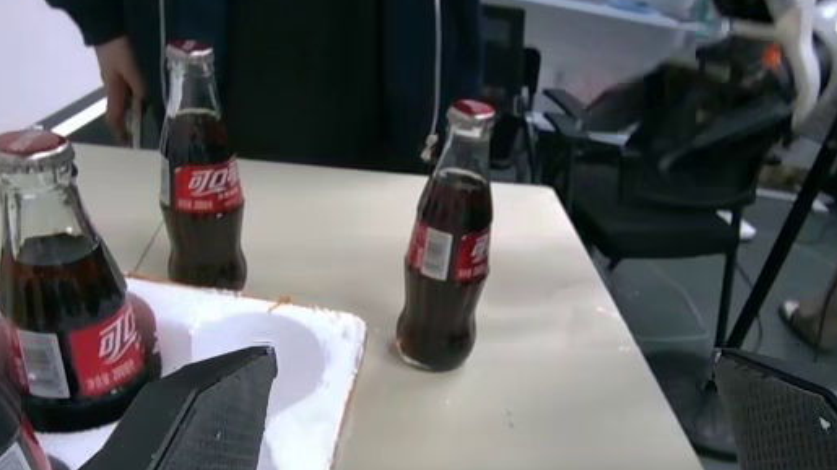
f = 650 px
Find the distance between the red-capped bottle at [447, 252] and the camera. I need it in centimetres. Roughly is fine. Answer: Its depth is about 40 cm.
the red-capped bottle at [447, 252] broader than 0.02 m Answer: Yes.
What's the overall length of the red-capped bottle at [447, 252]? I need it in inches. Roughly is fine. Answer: Maybe 7 in.
